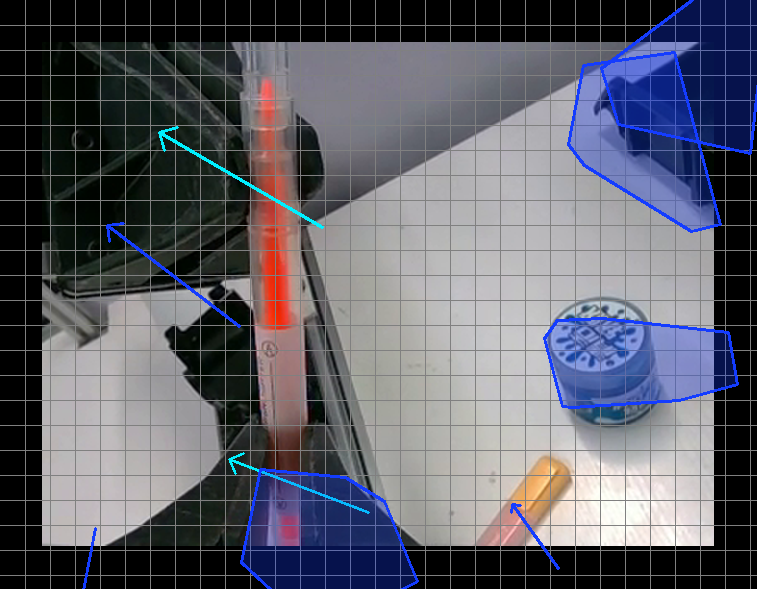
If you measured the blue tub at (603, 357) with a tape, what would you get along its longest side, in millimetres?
92 millimeters
